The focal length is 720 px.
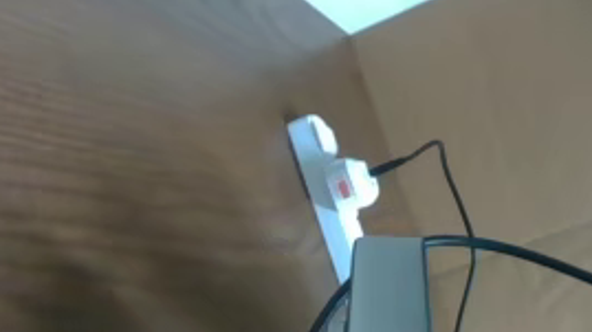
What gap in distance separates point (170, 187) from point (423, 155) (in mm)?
686

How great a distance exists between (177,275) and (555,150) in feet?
2.378

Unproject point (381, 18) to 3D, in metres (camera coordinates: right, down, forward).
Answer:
(0.141, -0.236, 1.151)

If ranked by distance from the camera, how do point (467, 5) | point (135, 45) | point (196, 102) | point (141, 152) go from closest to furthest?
point (141, 152) → point (135, 45) → point (196, 102) → point (467, 5)

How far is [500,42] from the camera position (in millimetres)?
1067

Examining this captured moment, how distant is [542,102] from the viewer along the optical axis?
3.377 ft

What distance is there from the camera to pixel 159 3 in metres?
0.582

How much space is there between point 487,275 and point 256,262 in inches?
22.27

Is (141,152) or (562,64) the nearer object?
(141,152)

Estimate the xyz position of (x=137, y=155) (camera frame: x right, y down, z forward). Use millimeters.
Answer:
(-97, -6, 467)

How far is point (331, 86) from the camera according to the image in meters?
0.986

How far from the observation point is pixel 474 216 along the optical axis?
3.460 feet

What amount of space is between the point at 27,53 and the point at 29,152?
0.062 m

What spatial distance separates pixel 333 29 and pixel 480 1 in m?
0.233

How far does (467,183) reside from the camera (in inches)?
42.02

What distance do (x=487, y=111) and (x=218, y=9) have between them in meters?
0.518

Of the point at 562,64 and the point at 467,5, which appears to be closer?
the point at 562,64

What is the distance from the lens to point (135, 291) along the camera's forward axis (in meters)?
0.410

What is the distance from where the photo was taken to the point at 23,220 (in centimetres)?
35.2

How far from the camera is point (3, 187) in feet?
1.144

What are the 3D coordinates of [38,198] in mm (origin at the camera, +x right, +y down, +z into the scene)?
(-123, 17, 367)

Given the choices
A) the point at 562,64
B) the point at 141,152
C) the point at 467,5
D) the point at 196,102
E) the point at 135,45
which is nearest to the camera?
the point at 141,152
